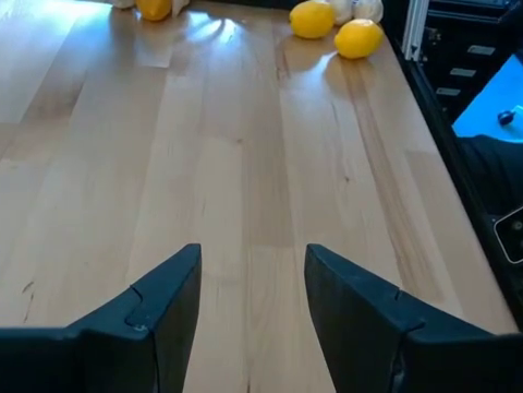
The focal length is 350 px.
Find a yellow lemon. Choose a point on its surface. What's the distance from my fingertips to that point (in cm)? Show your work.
Where the fingertips would meet: pixel (254, 261), depth ≈ 11.0 cm
Yellow lemon: pixel (361, 34), depth ≈ 47.0 cm
Forward = object depth - fingertip depth = 47.0 - 11.0 = 36.0 cm
Right of the fingertips ≈ 17.6 cm
Down from the fingertips ≈ -24.1 cm
Straight-line distance = √(forward² + right² + down²) = √(36.0² + 17.6² + (-24.1)²) = 46.8 cm
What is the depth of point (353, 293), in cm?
7.3
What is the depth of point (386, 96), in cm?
45.9
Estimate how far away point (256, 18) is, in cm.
54.2
